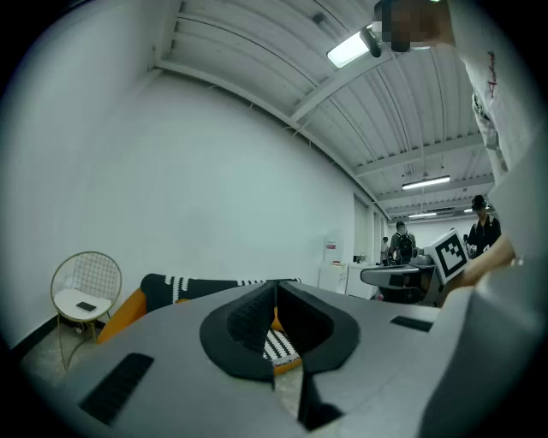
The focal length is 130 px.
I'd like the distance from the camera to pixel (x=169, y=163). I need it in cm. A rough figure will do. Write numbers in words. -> Eighty-nine centimetres
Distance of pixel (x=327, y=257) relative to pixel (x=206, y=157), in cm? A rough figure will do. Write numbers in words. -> One hundred ninety-one centimetres
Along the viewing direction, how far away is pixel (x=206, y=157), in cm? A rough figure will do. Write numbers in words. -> One hundred eight centimetres
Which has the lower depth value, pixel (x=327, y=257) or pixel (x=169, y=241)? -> Pixel (x=169, y=241)
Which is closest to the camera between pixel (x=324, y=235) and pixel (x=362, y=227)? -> Pixel (x=324, y=235)
